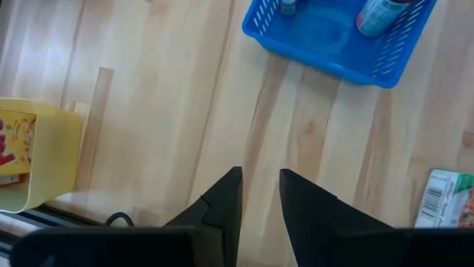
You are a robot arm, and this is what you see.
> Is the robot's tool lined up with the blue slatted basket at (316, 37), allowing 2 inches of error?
No.
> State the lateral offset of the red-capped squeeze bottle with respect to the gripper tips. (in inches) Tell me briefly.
It comes to 4.7 inches to the right.
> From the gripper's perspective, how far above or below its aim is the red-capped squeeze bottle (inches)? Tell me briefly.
You need 3.5 inches up.
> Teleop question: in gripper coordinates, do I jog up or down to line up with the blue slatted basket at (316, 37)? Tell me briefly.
It's up in the gripper's frame.
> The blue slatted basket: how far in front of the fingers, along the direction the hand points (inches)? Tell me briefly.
8.0 inches or so.
